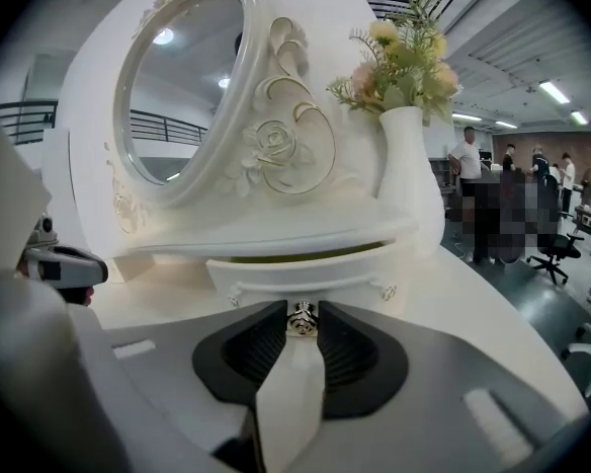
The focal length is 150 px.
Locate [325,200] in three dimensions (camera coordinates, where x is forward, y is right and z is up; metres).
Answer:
(0.225, 0.045, 0.055)

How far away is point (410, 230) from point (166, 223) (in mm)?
441

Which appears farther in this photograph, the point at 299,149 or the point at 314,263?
the point at 299,149

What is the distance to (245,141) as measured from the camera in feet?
0.688

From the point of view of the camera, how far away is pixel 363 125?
185mm

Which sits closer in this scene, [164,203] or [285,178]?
[285,178]

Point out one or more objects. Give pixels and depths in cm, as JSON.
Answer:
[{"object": "small metal knob", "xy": [302, 321], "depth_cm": 10.6}, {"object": "drawer", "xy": [311, 277], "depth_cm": 10.6}]

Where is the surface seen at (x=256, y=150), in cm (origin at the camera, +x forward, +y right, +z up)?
(20.9, -6.0, 12.9)

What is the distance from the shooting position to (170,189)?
0.841 feet

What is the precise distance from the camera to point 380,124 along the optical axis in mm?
174

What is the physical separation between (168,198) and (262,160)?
0.739 feet

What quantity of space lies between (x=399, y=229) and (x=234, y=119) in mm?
261

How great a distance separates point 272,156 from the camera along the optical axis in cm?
20.0

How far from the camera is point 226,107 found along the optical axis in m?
0.182

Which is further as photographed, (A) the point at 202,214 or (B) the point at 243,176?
(A) the point at 202,214

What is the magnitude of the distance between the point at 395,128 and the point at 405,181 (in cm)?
7.1

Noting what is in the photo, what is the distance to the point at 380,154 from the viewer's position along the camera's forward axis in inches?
7.79

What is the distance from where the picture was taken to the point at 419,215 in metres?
0.153
